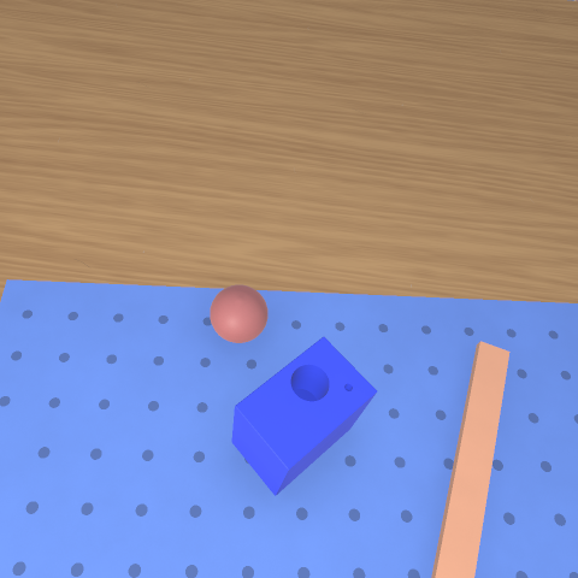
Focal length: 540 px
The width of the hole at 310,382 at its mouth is 2.3 centimetres.
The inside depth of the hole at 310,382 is 4.1 centimetres.
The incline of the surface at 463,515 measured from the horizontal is 0°.
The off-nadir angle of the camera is 32°.
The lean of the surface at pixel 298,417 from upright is 90°.
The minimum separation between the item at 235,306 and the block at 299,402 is 4.4 centimetres.
